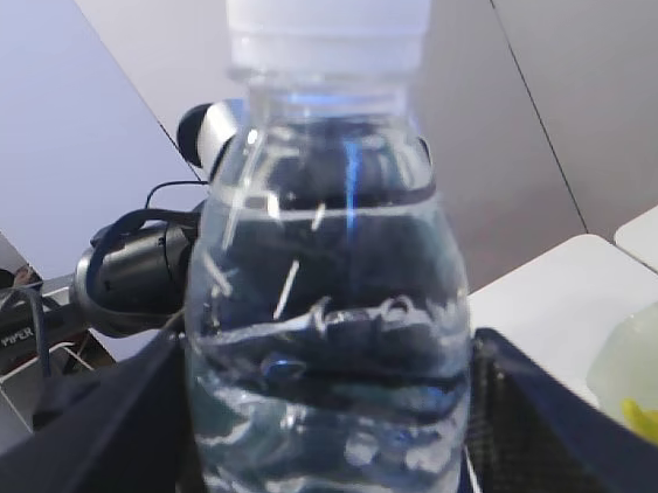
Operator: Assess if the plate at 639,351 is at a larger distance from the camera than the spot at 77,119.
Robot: No
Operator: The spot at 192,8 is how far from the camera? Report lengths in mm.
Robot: 1203 mm or so.
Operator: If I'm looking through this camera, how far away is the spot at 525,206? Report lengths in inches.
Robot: I'd say 57.7 in.
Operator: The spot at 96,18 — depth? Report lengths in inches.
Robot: I'd estimate 48.0 in.
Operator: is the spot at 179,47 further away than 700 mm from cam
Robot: Yes
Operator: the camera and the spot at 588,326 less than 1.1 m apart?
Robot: Yes
